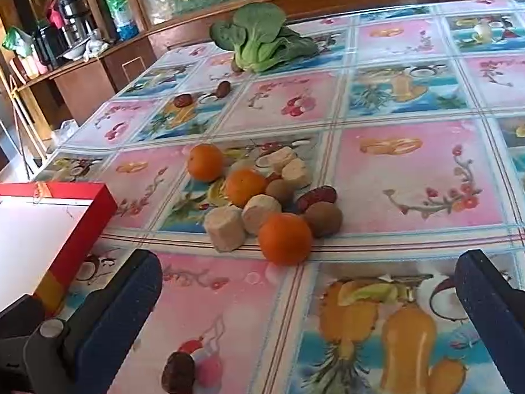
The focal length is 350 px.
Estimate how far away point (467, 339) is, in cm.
15.0
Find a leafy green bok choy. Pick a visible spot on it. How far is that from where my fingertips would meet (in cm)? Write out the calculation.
Where the fingertips would meet: pixel (311, 246), depth ≈ 12.9 cm
Leafy green bok choy: pixel (259, 38), depth ≈ 49.3 cm
Forward = object depth - fingertip depth = 49.3 - 12.9 = 36.4 cm
Right of the fingertips ≈ -7.3 cm
Down from the fingertips ≈ -19.9 cm
Total distance = sqrt(forward^2 + right^2 + down^2) = sqrt(36.4^2 + (-7.3)^2 + (-19.9)^2) = 42.1 cm
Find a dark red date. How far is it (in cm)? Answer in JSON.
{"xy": [316, 198], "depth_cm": 24.6}
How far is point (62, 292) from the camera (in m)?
0.23
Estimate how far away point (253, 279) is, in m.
0.22
